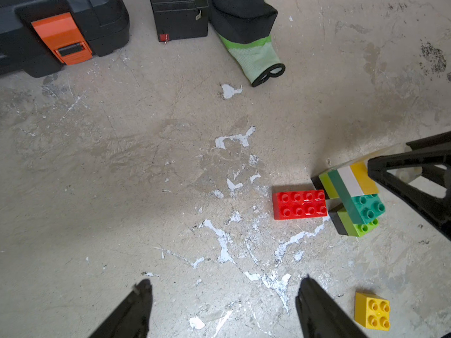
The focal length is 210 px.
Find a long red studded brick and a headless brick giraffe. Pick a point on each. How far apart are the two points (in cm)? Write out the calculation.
Long red studded brick: at (299, 203), depth ≈ 26.5 cm
Headless brick giraffe: at (354, 194), depth ≈ 22.0 cm
Difference in the image plane ≈ 4.5 cm
Depth difference = 26.5 - 22.0 = 4.5 cm
Distance = √(difference in the image plane² + depth difference²) = √(4.5² + 4.5²) = 6.4 cm
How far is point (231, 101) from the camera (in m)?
0.298
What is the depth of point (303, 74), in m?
0.328
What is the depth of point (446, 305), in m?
0.295
